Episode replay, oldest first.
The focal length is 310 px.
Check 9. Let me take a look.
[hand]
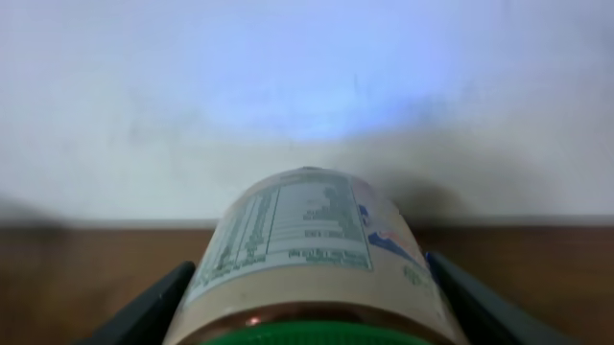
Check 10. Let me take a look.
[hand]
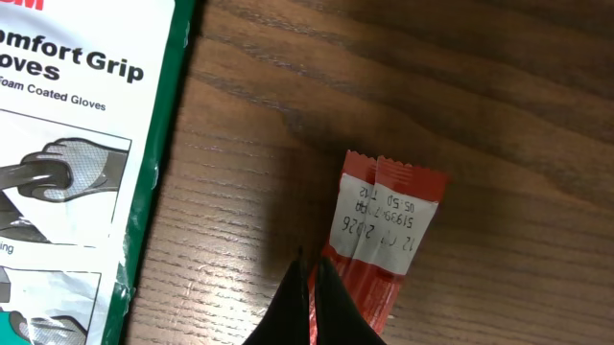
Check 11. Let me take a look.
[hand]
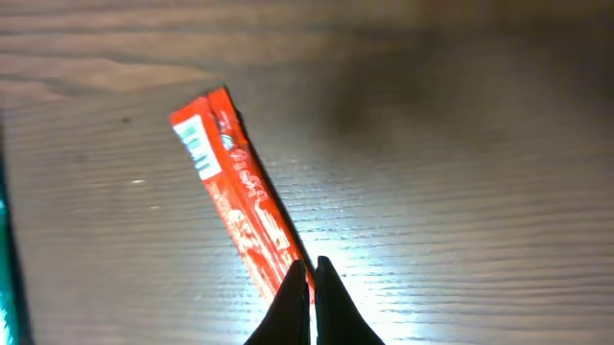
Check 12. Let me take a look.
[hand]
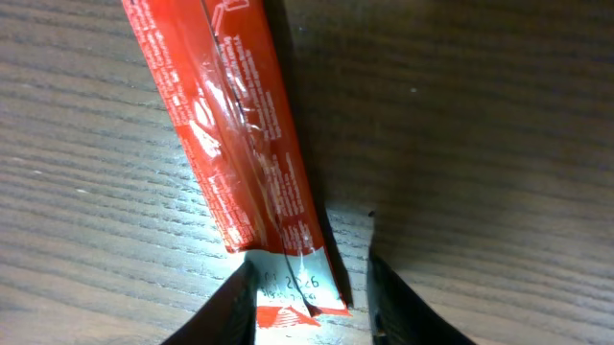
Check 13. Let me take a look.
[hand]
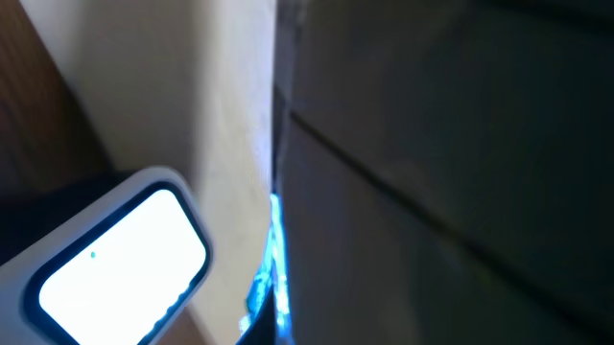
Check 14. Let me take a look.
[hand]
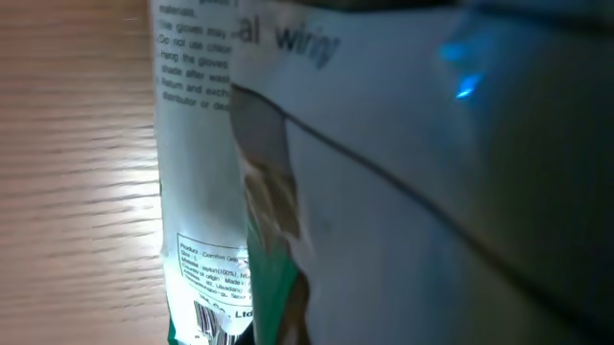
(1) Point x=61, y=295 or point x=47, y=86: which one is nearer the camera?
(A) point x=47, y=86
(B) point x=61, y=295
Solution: A
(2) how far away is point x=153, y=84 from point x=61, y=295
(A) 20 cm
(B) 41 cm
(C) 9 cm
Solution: C
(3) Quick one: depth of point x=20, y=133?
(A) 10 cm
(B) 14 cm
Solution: A
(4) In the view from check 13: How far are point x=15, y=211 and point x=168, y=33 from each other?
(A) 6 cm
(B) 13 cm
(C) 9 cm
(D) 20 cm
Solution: B
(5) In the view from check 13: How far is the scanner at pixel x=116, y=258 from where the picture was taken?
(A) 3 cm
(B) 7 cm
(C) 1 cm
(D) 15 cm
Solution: D
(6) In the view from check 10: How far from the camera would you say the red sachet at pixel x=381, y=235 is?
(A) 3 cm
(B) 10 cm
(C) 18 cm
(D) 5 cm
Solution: B
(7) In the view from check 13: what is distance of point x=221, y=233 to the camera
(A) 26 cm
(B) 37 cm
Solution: A
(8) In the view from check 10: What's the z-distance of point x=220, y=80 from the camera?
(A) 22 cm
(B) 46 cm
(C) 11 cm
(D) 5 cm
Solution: C
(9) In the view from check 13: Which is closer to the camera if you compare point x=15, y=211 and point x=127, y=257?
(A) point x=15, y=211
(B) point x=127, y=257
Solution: B
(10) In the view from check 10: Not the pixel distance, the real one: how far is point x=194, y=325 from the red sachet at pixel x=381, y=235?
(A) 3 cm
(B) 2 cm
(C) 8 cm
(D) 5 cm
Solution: C
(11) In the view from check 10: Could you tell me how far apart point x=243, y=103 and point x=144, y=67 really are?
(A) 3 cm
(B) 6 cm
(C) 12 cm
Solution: A
